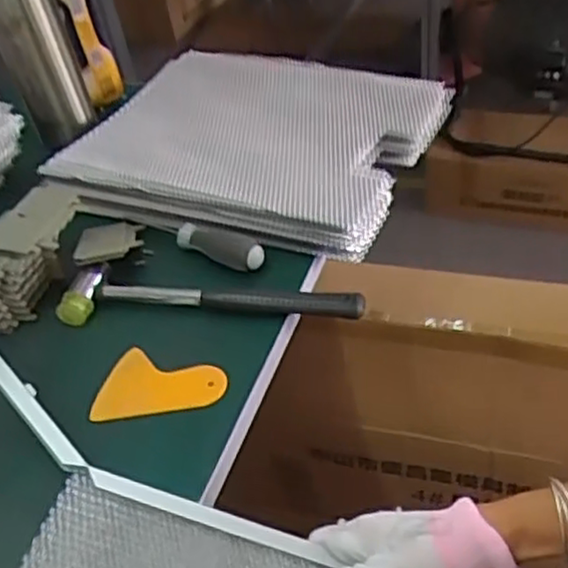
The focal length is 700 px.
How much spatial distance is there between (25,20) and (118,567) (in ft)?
1.85

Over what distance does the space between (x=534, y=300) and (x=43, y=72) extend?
60.1cm

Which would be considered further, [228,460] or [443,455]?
[443,455]

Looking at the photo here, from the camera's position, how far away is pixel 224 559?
0.43m

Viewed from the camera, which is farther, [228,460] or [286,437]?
[286,437]

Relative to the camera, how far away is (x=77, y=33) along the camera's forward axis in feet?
2.71

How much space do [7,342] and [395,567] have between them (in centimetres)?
37.3

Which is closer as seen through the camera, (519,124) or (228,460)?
(228,460)

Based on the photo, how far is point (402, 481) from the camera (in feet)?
2.39

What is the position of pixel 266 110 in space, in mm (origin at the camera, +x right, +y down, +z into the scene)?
(-18, -189, 778)

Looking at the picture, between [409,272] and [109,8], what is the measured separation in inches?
61.16

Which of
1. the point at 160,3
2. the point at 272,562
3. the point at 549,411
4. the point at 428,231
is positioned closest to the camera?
the point at 272,562

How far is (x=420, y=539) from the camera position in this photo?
40.1 cm

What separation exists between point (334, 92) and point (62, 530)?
20.98 inches

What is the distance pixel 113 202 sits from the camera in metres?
0.69

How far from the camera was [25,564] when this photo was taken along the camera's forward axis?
410mm

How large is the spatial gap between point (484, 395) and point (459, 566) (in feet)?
0.85

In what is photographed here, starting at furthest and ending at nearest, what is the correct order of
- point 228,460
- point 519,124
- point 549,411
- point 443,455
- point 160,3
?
point 160,3 > point 519,124 > point 443,455 > point 549,411 > point 228,460

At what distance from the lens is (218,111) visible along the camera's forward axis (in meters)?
0.78

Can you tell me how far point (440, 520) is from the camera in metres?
0.41

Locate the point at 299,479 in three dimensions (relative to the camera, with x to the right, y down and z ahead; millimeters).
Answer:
(19, 222, 791)

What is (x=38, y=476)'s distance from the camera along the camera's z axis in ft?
1.51

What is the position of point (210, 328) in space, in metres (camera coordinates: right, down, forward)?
(-0.060, 0.036, 0.581)
